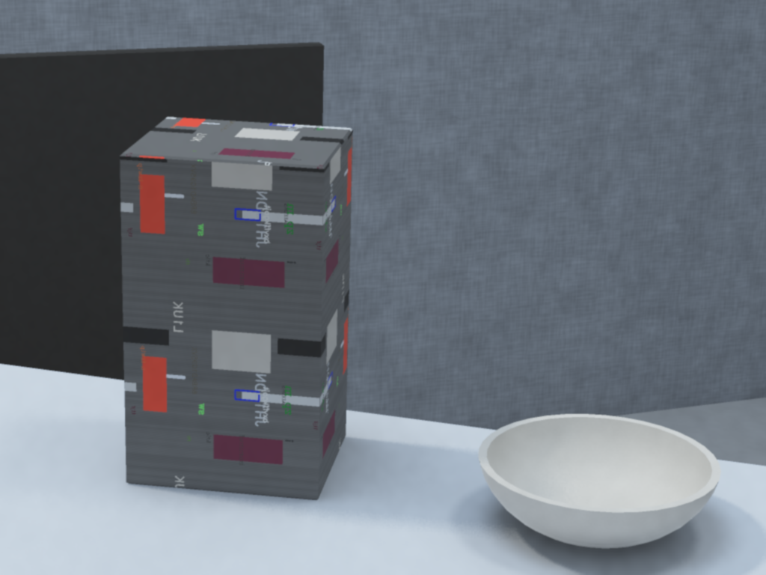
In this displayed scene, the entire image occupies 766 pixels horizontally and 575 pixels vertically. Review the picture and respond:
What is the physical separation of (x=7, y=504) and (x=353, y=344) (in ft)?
9.024

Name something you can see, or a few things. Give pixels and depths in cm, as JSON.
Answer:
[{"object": "bowl", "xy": [598, 478], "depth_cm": 63.9}]

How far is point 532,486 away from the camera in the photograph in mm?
630

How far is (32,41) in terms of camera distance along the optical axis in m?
2.972

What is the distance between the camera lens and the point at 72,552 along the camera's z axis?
58.3 centimetres

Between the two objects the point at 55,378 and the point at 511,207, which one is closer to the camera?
the point at 55,378

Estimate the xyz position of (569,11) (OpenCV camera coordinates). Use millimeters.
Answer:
(356, -525, 3313)

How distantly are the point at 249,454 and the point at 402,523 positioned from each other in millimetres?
61

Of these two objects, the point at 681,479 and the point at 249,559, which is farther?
the point at 681,479

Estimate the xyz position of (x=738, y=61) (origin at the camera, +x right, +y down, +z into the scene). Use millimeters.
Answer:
(711, -452, 3478)

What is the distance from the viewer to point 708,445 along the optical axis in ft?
11.482

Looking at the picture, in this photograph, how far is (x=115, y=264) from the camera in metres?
1.021

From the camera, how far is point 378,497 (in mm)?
631

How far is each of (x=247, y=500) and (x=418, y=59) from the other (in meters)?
2.657

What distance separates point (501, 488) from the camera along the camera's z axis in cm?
58.7

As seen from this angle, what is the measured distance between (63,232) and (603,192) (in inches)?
99.91

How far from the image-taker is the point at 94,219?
3.308 ft

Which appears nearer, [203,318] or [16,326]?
[203,318]
